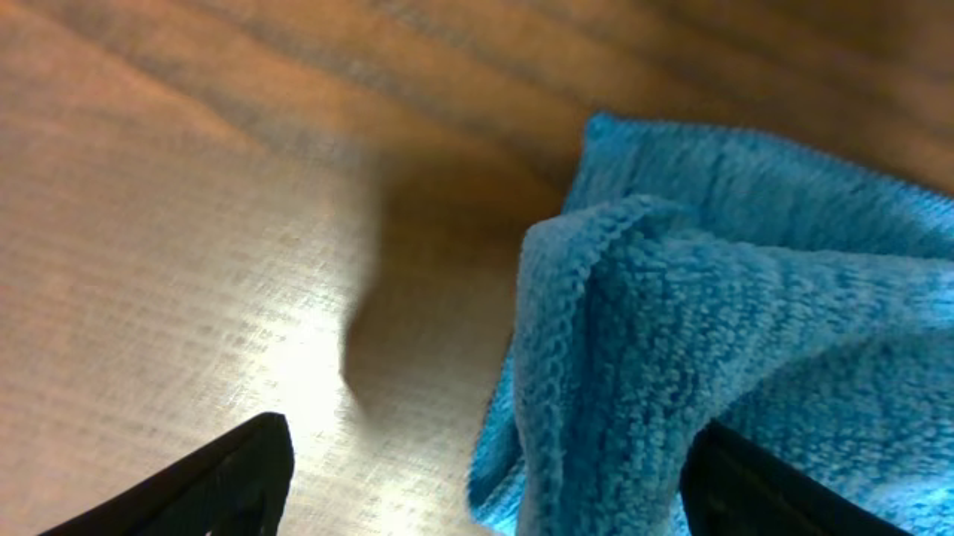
After going 2cm forward, am I still short of the cloth seen at (737, 280)? (Y/N)
N
Is the cloth seen at (737, 280) left or right of the robot hand?
Right
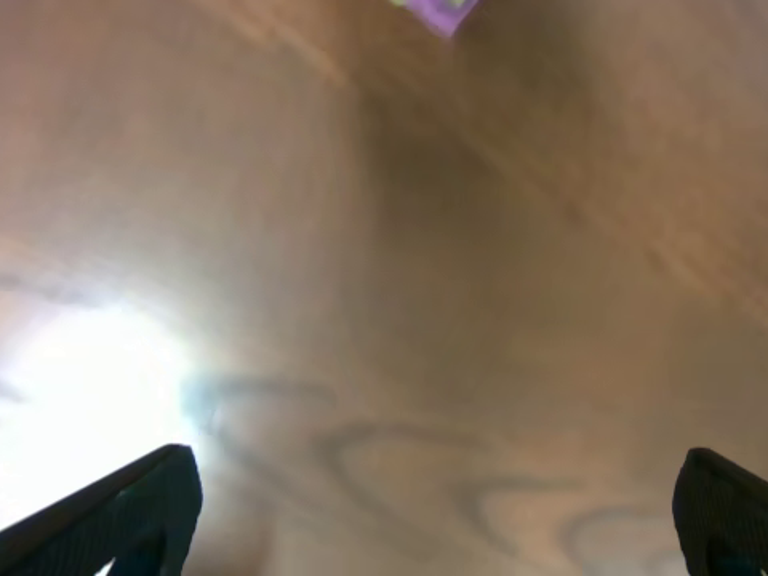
After going 50cm forward, am I still short of the purple cloth seen at (440, 23)? (Y/N)
N
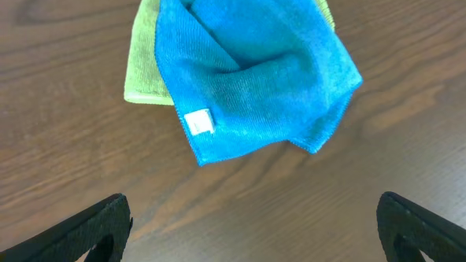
After going 6cm forward, am I still short of the cloth seen at (256, 64)? (Y/N)
Y
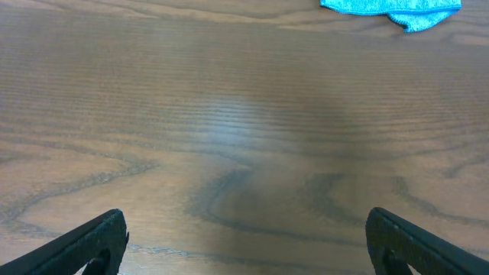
After going 10cm forward, am I still short of the cloth seen at (418, 14)? (Y/N)
Y
